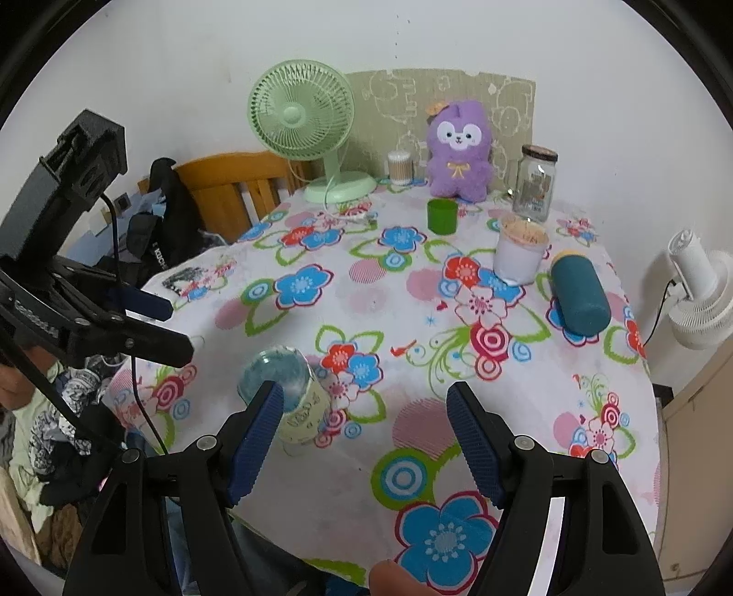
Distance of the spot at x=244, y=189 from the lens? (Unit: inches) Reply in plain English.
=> Seen from the camera, the spot at x=244, y=189 lies at a depth of 32.6 inches.
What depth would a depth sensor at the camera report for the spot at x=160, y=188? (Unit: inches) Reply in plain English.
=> From the viewpoint of this photo, the spot at x=160, y=188 is 31.9 inches away.
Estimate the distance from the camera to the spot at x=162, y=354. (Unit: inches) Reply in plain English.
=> From the viewpoint of this photo, the spot at x=162, y=354 is 4.6 inches away.
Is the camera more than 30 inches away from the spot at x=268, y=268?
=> no
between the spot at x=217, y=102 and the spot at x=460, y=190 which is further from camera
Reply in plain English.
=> Of the spot at x=217, y=102 and the spot at x=460, y=190, the camera is farther from the spot at x=217, y=102.
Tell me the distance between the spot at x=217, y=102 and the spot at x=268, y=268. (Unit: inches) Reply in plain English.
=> The actual distance between the spot at x=217, y=102 and the spot at x=268, y=268 is close to 26.8 inches.
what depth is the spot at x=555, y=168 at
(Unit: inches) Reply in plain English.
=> The spot at x=555, y=168 sits 14.8 inches from the camera.
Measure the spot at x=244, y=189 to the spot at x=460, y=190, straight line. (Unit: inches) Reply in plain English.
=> A straight line from the spot at x=244, y=189 to the spot at x=460, y=190 would be 27.5 inches long.
